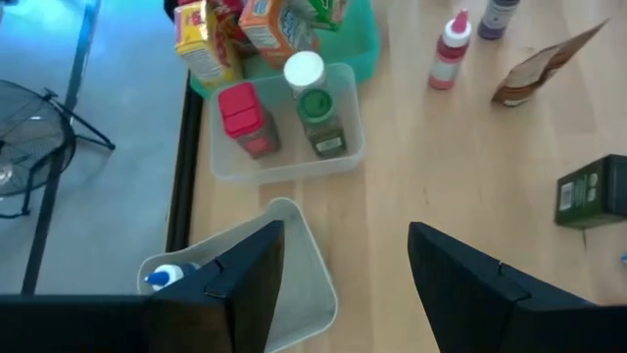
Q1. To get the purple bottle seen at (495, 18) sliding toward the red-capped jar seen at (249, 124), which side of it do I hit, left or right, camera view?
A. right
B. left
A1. A

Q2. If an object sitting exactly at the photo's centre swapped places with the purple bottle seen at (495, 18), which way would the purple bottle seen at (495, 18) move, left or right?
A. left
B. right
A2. A

